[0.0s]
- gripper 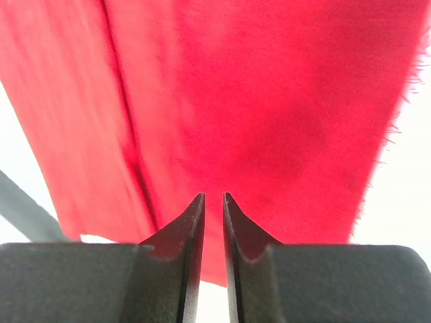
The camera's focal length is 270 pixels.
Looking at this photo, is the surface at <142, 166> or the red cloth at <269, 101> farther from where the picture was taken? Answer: surface at <142, 166>
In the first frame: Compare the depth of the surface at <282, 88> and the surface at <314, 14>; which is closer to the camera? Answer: surface at <314, 14>
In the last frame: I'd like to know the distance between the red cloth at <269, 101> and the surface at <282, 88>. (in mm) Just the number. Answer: 9
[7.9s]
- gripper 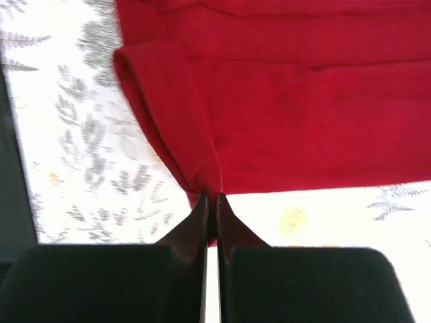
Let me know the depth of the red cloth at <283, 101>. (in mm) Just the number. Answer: 215
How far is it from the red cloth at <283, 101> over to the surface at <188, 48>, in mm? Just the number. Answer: 86
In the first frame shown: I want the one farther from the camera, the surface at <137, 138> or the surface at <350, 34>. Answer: surface at <137, 138>
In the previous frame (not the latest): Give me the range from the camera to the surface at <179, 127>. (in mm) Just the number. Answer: 169
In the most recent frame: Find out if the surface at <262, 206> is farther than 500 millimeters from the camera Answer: no
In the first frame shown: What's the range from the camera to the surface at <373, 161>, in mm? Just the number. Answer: 132
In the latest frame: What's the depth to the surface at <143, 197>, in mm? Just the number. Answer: 233
